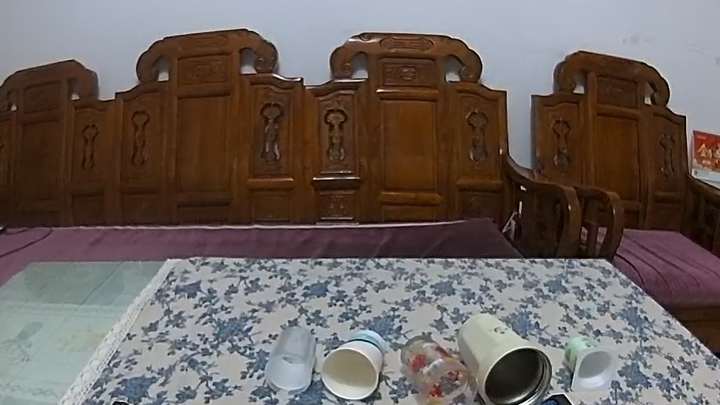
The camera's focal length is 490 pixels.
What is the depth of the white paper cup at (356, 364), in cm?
60.2
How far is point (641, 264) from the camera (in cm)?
119.3
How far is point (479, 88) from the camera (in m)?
1.57
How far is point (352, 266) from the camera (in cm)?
98.8
